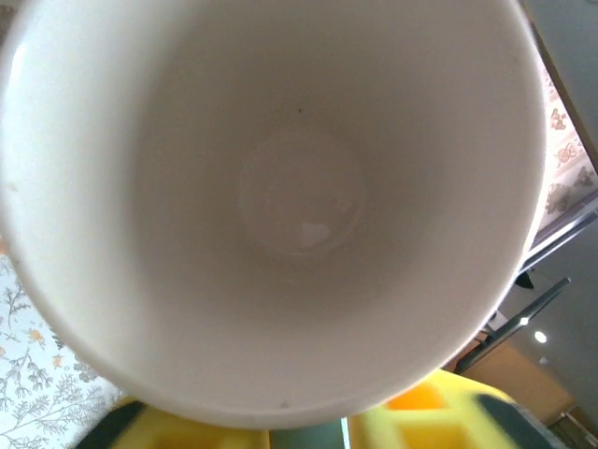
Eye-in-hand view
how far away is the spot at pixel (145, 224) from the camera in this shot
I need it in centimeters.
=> 7.9 cm
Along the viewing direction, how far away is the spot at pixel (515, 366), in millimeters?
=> 3319 mm
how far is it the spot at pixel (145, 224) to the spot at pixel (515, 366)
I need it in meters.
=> 4.021 m
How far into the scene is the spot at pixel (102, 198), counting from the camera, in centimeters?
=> 7.1 cm
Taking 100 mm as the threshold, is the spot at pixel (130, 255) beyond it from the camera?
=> no
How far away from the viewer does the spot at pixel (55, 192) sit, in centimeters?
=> 6.1 cm
